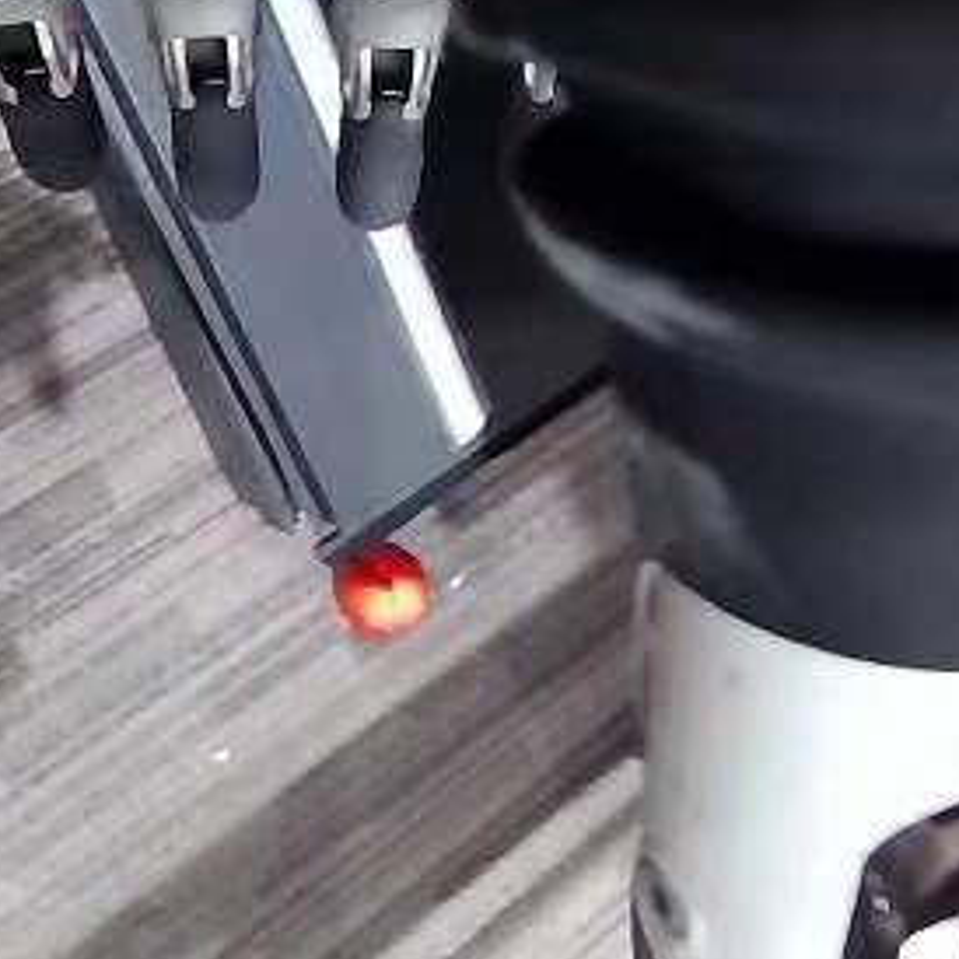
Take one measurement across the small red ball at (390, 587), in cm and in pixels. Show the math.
Real span ~ 6.2 cm
Opposite edges: (337, 614), (425, 570)
Span in the image = sqrt((425 - 337)**2 + (614 - 570)**2) = 98 px
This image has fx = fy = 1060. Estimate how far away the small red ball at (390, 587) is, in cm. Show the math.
Depth = focal length * real span / span in the image = 1060 * 6.2 / 98 = 67.1 cm
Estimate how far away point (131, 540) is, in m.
0.643
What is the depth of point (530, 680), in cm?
78.1
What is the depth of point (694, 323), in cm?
6.6
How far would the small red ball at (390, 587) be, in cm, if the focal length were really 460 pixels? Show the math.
Depth = focal length * real span / span in the image = 460 * 6.2 / 98 = 29.1 cm
